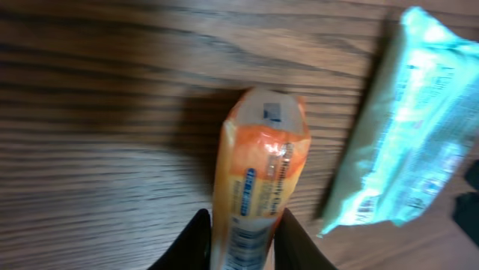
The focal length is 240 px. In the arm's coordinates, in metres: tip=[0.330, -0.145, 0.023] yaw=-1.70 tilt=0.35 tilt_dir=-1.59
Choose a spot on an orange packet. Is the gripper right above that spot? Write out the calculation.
Orange packet: at (257, 165)
Going straight down, the gripper lands at: (238, 222)
Gap right in the image ≈ -0.001 m
Gap up in the image ≈ 0.035 m
Image right, in the arm's axes = (cos(yaw), sin(yaw)) = (cos(-1.70), sin(-1.70)) = (-0.129, -0.992)
Image up, in the arm's axes = (-sin(yaw), cos(yaw)) = (0.992, -0.129)
Move = gap right × image right + gap up × image up = -0.001 × (-0.129, -0.992) + 0.035 × (0.992, -0.129) = (0.035, -0.004) m
Target = tip + move = (0.330, -0.145) + (0.035, -0.004) = (0.365, -0.149) m
Length of the move = √(0.035² + (-0.004)²) = 0.035 m
Lined up (within 0.02 m)? 0.035 ≥ 0.02, so no
